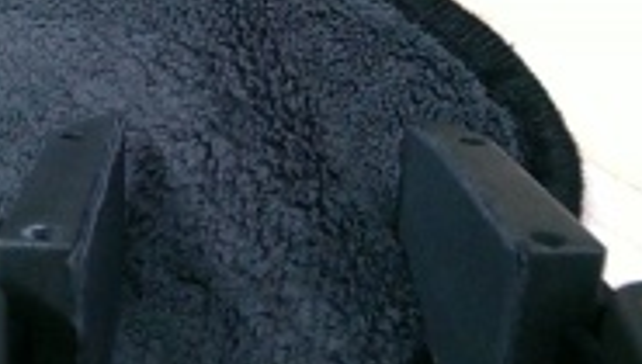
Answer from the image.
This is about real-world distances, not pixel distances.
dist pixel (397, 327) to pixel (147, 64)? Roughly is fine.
Around 5 cm.
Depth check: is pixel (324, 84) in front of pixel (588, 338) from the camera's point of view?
Nope.
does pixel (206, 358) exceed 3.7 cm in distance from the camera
Yep.
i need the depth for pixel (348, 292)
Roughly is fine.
Around 9 cm.
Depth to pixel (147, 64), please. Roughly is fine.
Around 11 cm.
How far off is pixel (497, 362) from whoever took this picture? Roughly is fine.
Around 7 cm.
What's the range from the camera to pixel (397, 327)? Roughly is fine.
Around 9 cm.
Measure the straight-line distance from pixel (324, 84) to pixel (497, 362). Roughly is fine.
Around 5 cm.
